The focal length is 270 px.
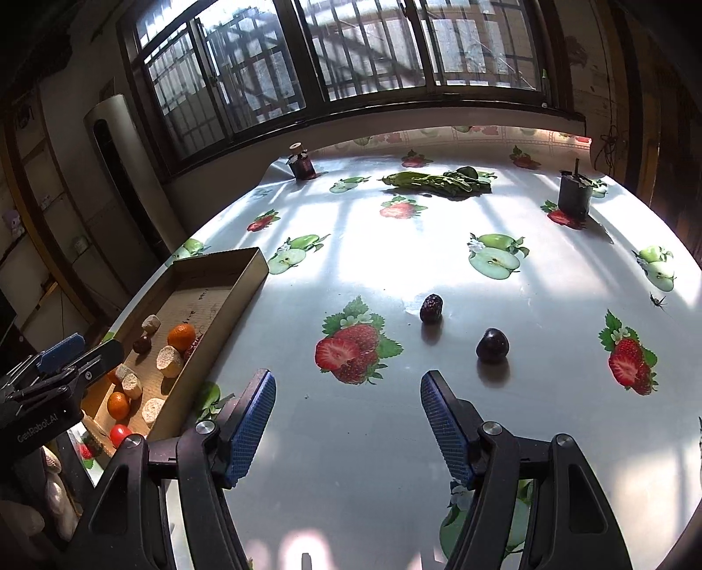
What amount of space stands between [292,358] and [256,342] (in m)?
0.050

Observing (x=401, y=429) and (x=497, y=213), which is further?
(x=497, y=213)

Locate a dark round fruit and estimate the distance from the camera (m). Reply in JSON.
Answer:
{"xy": [492, 345], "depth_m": 0.175}

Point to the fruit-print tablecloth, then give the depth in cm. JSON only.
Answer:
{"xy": [373, 439], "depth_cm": 16.6}

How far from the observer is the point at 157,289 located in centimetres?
36.2

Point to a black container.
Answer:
(575, 195)

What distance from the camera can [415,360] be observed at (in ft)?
0.668

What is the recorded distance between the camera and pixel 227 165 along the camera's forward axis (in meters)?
1.405

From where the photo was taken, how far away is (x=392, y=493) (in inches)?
5.30

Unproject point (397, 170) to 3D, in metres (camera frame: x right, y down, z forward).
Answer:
(0.111, -0.293, 0.537)

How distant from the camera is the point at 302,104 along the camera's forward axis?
119.1 centimetres

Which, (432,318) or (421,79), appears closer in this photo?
(432,318)

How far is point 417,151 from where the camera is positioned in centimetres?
56.4

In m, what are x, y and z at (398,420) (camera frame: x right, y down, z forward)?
(0.036, 0.081, 0.171)

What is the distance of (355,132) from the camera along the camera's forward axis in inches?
43.83

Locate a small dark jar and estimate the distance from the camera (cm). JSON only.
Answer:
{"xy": [303, 165], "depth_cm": 62.7}

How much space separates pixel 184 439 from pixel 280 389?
0.153 metres

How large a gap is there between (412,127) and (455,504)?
1.321m

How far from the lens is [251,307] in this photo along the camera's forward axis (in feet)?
0.991

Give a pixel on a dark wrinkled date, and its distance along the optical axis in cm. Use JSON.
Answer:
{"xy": [431, 308], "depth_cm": 21.5}

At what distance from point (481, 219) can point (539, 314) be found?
17.9cm

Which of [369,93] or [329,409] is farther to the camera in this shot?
[369,93]
